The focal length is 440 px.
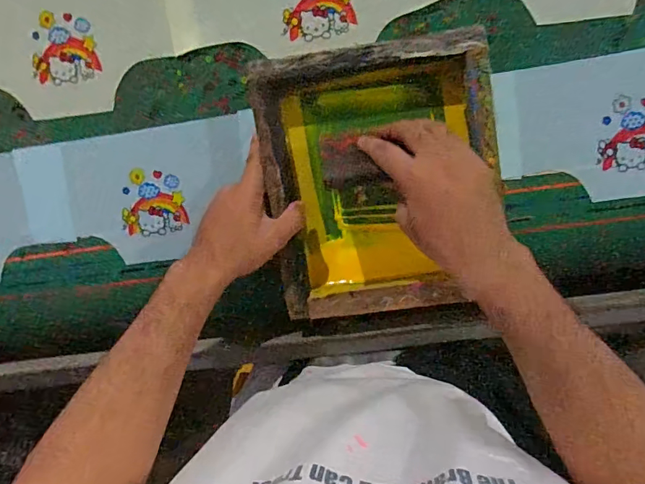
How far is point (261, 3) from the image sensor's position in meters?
0.49

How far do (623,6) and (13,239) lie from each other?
0.74 meters

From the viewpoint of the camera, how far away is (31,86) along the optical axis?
524 millimetres

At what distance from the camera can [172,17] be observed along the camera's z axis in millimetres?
498

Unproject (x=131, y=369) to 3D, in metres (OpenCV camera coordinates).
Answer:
(-0.162, 0.109, 0.384)

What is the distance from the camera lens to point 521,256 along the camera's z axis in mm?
344

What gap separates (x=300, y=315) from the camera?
49.0 centimetres

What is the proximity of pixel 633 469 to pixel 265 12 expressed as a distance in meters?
0.53

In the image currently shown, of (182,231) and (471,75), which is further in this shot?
(182,231)

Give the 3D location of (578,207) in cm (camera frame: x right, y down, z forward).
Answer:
(28.4, -3.9, 47.7)

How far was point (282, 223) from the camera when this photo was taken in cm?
46.1

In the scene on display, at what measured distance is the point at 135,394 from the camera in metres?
0.38

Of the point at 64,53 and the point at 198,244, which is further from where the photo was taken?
the point at 64,53

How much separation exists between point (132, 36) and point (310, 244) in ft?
1.00

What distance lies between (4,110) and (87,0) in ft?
0.53

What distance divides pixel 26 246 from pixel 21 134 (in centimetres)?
13.3

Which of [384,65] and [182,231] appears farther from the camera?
[182,231]

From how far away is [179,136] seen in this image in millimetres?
520

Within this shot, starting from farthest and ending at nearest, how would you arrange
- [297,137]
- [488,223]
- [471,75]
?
1. [297,137]
2. [471,75]
3. [488,223]

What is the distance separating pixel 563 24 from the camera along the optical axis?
1.470 feet

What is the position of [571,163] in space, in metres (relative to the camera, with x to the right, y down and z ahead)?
(0.274, -0.086, 0.473)

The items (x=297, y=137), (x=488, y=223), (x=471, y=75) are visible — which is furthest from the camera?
(x=297, y=137)

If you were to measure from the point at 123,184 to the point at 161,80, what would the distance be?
128mm
